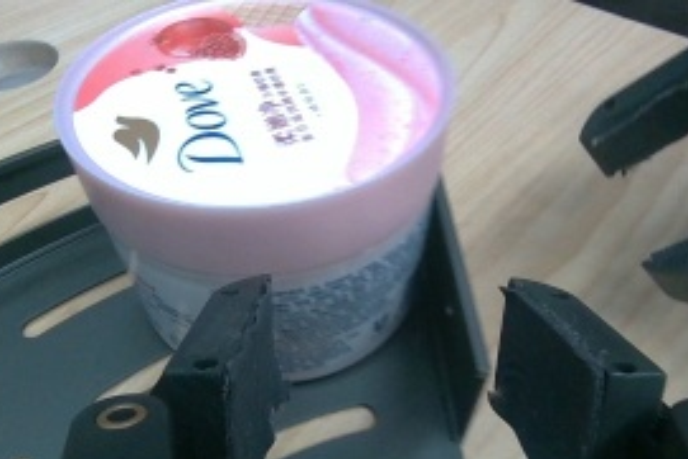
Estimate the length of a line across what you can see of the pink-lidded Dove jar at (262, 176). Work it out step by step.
Actual size ≈ 8.9 cm
Edges: (60, 130), (429, 214)
Size in the image = √((429 − 60)² + (214 − 130)²) = 378 px
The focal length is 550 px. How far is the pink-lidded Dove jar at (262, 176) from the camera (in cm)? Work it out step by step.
Distance = focal length × actual size / size in the image = 550 × 8.9 / 378 = 12.9 cm
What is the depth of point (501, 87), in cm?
26.4
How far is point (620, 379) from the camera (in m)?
0.072
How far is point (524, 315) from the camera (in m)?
0.093
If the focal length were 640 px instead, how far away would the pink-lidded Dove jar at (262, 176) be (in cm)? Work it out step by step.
Distance = focal length × actual size / size in the image = 640 × 8.9 / 378 = 15.1 cm
